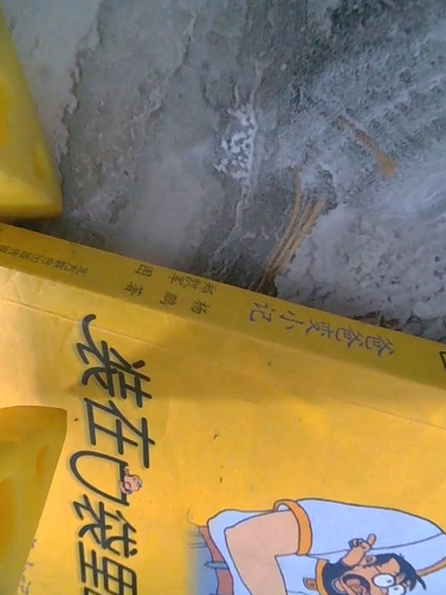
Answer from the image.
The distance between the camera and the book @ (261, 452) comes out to 8.7 cm.
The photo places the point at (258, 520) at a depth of 9.5 cm.
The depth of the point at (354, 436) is 8.2 cm.
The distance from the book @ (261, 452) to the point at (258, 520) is 1.9 cm.
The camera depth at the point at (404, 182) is 7.5 cm.
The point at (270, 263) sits 8.6 cm from the camera.
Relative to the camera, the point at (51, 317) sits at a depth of 8.3 cm.
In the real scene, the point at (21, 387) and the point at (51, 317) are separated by 2.0 cm, point to point.
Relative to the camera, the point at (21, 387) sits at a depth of 9.3 cm.
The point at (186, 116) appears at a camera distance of 7.8 cm.
